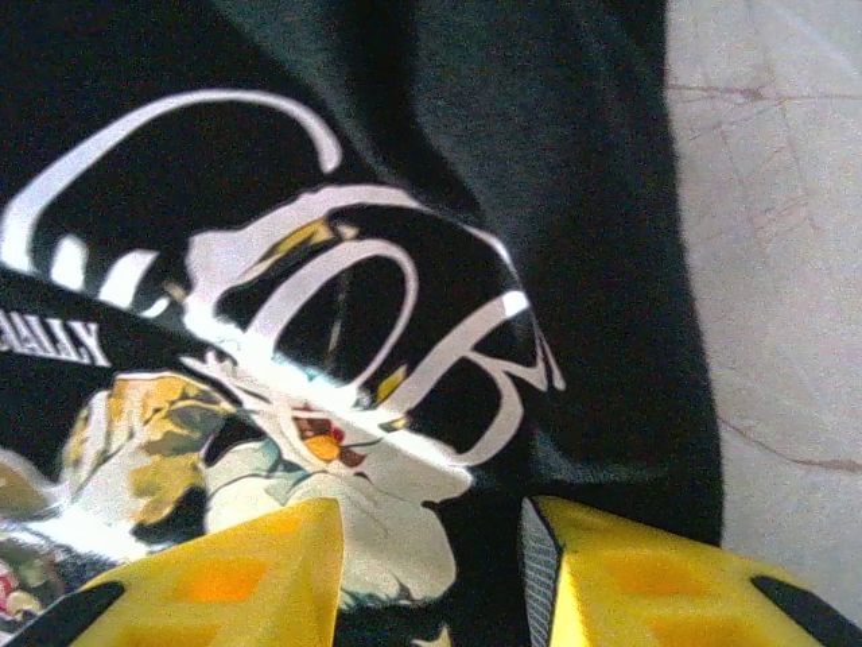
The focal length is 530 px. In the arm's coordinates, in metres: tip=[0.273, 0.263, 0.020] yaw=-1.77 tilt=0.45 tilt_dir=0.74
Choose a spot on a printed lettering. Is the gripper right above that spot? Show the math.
Printed lettering: pixel (338, 310)
Where the gripper would land: (439, 515)
Error right in the image ≈ -0.016 m
Error up in the image ≈ 0.038 m
Image right, in the arm's axes = (cos(yaw), sin(yaw)) = (cos(-1.77), sin(-1.77)) = (-0.198, -0.980)
Image up, in the arm's axes = (-sin(yaw), cos(yaw)) = (0.980, -0.198)
Move = error right × image right + error up × image up = -0.016 × (-0.198, -0.980) + 0.038 × (0.980, -0.198) = (0.040, 0.008) m
New position = tip + move = (0.273, 0.263) + (0.040, 0.008) = (0.313, 0.271) m
Distance to move = √(0.040² + 0.008²) = 0.041 m
Lined up (within 0.02 m)? 0.041 ≥ 0.02, so no
